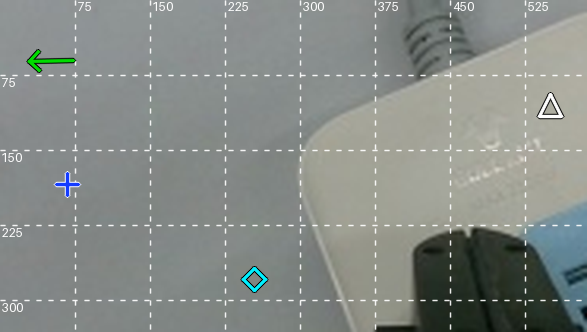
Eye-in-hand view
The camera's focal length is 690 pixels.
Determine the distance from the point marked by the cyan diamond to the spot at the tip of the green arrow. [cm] 8.4
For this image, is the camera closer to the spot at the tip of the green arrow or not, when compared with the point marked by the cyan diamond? No.
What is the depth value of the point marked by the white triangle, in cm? 11.8
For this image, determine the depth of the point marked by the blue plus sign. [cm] 17.5
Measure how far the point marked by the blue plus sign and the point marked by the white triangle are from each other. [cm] 11.5
